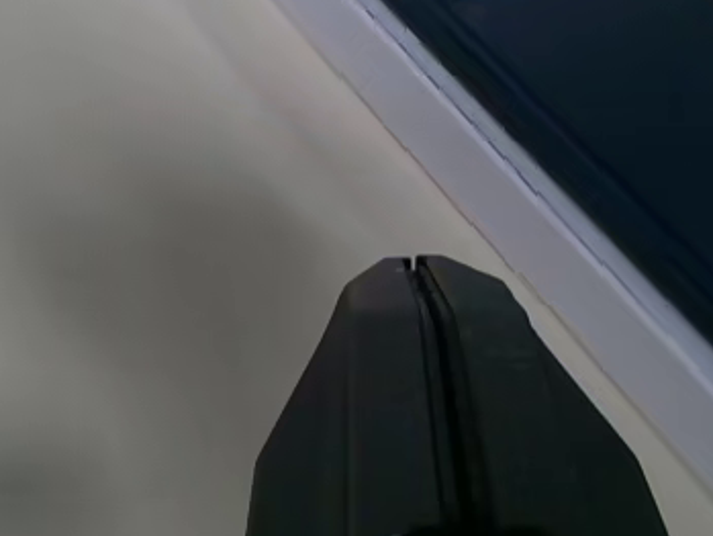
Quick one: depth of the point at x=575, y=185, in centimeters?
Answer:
14.6cm
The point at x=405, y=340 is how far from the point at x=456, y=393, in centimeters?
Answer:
0.8cm
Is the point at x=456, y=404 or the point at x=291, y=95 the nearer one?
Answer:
the point at x=456, y=404
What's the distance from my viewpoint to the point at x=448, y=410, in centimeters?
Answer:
6.7cm
